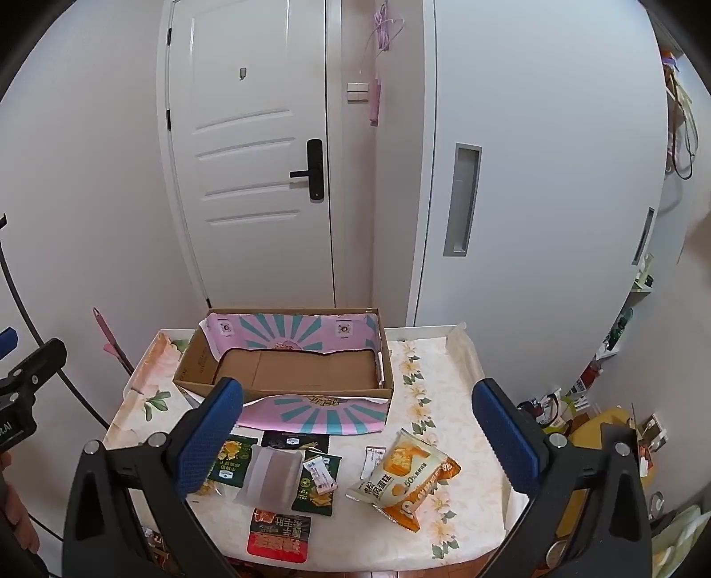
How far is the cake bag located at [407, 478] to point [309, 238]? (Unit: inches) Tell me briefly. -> Straight line: 45.6 inches.
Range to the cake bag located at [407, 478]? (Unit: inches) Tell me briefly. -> Roughly 10.6 inches.
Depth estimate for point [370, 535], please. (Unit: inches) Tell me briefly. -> 9.7 inches or so.
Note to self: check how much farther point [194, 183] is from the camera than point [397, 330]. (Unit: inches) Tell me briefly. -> Roughly 21.0 inches farther from the camera.
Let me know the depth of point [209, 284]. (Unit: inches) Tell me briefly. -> I'd say 54.5 inches.
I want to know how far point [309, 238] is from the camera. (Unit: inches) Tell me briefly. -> Depth: 49.9 inches.
